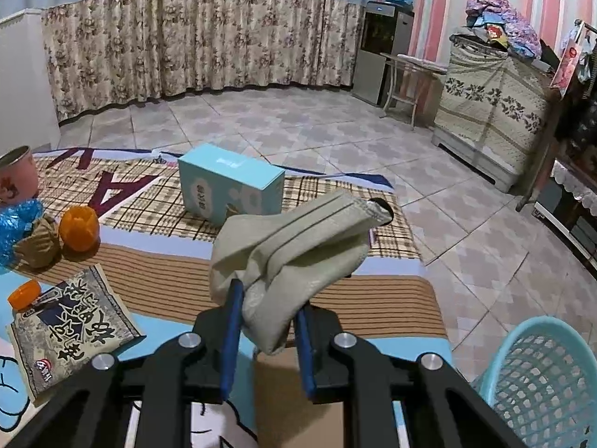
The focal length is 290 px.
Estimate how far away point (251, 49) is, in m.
2.198
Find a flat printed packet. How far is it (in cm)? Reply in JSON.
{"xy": [73, 325], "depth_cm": 18.7}
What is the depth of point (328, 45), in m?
2.384
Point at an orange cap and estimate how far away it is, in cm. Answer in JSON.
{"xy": [24, 294], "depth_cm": 18.3}
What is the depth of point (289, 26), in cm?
217.7
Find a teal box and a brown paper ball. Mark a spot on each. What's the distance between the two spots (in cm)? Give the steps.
Teal box: pixel (231, 184), depth ≈ 27.1 cm
Brown paper ball: pixel (40, 245), depth ≈ 22.4 cm
Difference in the image plane ≈ 20.4 cm
Depth difference = 27.1 − 22.4 = 4.7 cm
Distance = √(difference in the image plane² + depth difference²) = √(20.4² + 4.7²) = 20.9 cm
